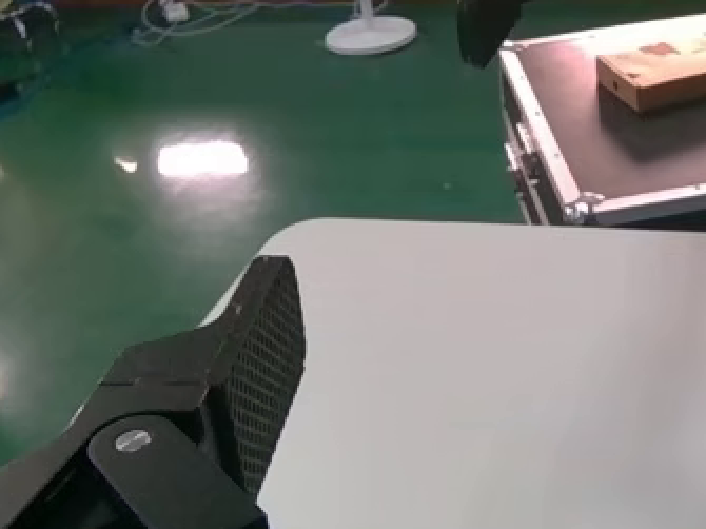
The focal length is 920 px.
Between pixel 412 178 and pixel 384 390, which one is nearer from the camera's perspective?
pixel 384 390

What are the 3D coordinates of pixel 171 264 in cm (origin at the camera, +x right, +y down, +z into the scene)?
(-44.1, -0.2, 245.5)

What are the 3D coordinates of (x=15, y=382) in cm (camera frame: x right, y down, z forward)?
(-70.2, 25.1, 214.4)

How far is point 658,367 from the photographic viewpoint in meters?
0.655

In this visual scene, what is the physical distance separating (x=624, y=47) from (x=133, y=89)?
2.128 meters

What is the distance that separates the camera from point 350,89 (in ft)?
10.665

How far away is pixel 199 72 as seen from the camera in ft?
11.376

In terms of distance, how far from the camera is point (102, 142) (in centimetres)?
306.5

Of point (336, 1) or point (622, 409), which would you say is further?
point (336, 1)

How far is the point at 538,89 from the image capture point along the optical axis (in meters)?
1.636

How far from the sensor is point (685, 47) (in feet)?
5.307

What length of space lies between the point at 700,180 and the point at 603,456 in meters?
0.841

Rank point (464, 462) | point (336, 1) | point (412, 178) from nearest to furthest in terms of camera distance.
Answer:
point (464, 462) < point (412, 178) < point (336, 1)

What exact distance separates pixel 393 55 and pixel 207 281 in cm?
144.8

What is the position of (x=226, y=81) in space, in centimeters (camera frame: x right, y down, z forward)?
(-42.8, -65.2, 337.6)

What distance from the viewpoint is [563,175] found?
1394mm

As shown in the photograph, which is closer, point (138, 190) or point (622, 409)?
point (622, 409)

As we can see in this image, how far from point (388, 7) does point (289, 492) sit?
11.029ft

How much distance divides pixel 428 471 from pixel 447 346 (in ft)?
0.419

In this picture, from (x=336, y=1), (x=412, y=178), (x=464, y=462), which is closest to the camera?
(x=464, y=462)

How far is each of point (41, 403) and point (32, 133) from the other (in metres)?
1.349

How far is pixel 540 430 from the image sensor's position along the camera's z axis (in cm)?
63.1

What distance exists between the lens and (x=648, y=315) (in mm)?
706
